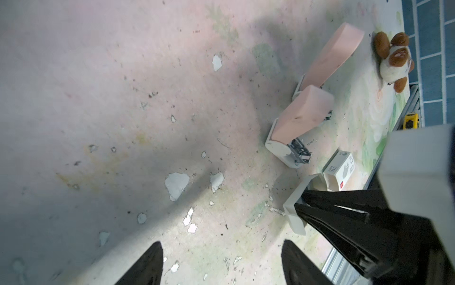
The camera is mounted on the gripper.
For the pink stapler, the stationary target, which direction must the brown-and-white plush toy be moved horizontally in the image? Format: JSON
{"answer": "left"}

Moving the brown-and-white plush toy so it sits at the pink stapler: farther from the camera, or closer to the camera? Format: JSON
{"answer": "closer"}

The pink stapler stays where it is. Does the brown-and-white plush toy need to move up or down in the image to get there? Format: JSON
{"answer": "down"}

